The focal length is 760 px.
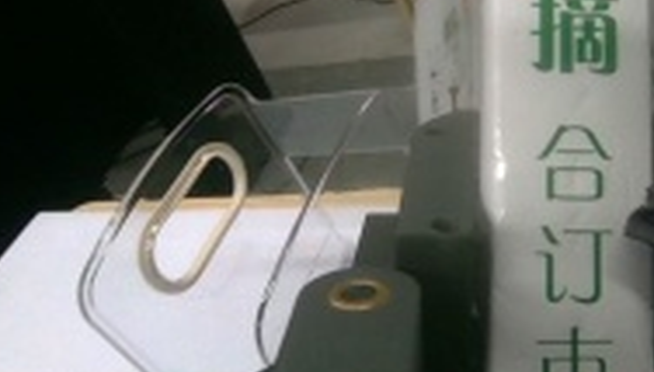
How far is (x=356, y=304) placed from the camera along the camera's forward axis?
0.07 metres

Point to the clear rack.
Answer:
(206,206)

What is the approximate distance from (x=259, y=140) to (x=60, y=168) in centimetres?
137.1

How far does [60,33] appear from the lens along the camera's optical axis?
1672mm

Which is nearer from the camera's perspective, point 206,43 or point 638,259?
point 638,259

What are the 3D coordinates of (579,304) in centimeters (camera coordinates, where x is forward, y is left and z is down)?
(8.0, -2.7, 1.3)

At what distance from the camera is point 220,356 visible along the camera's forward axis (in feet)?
1.31

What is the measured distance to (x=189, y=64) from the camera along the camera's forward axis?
1.66 m

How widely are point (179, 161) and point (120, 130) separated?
151.0 cm

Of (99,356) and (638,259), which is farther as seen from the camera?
(99,356)

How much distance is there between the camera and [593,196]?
0.261 feet

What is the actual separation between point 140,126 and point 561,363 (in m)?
1.85

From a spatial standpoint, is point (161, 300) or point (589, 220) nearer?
point (589, 220)

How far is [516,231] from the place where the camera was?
0.08 m

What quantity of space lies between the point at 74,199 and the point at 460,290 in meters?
1.74

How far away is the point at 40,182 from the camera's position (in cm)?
165.3

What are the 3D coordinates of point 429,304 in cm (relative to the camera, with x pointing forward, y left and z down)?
(7.7, -1.1, 1.2)

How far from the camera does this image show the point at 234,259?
51.9cm
